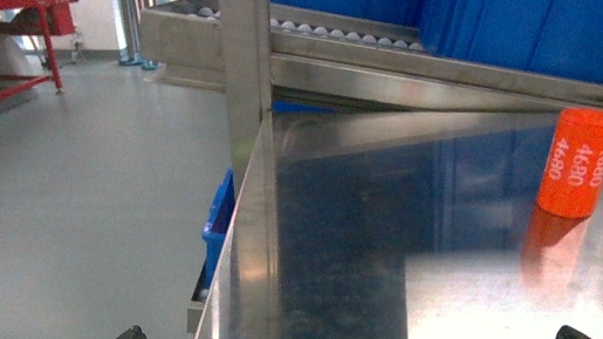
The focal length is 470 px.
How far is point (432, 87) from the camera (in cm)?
70.0
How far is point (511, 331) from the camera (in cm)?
28.3
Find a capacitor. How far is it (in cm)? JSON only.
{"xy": [578, 163], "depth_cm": 38.5}
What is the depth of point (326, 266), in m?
0.343
